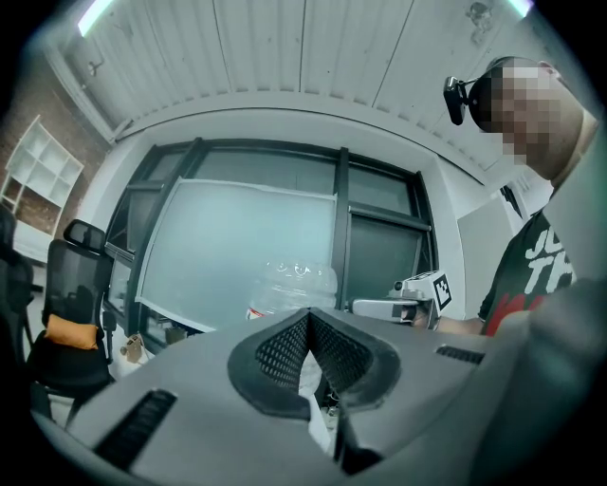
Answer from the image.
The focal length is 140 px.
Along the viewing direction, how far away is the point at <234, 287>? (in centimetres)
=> approx. 94.2 cm
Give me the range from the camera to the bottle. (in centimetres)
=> approx. 34.6 cm
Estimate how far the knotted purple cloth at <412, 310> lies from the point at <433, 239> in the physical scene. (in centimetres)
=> No knotted purple cloth in view, so I can't say.
